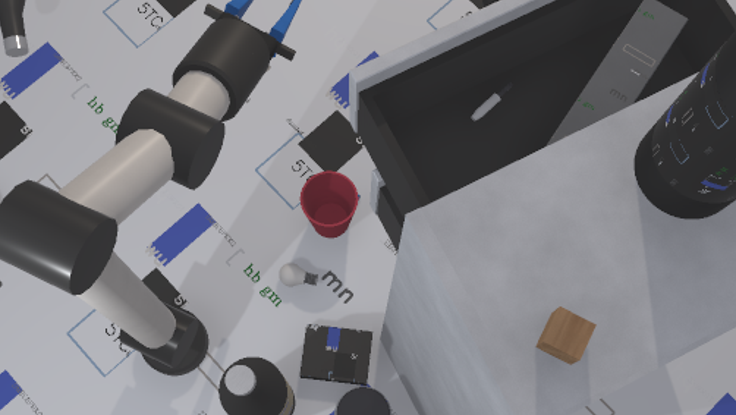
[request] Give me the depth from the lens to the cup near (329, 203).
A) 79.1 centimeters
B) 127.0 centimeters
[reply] B)
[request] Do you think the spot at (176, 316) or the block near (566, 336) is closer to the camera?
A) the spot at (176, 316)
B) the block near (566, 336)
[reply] B)
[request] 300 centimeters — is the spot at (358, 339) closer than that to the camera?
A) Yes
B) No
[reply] A)
